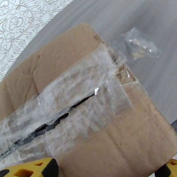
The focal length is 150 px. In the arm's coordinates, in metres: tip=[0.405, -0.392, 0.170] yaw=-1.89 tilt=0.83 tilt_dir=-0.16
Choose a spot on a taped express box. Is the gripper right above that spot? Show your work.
Taped express box: at (96, 111)
Where the gripper would land: (106, 168)
Error right in the image ≈ -0.005 m
Error up in the image ≈ 0.037 m
Image right, in the arm's axes = (cos(yaw), sin(yaw)) = (cos(-1.89), sin(-1.89)) = (-0.314, -0.949)
Image up, in the arm's axes = (-sin(yaw), cos(yaw)) = (0.949, -0.314)
Move = error right × image right + error up × image up = -0.005 × (-0.314, -0.949) + 0.037 × (0.949, -0.314) = (0.037, -0.007) m
Target = tip + move = (0.405, -0.392) + (0.037, -0.007) = (0.442, -0.399) m
Length of the move = √(0.037² + (-0.007)²) = 0.038 m
Lined up (within 0.02 m)? 0.038 ≥ 0.02, so no
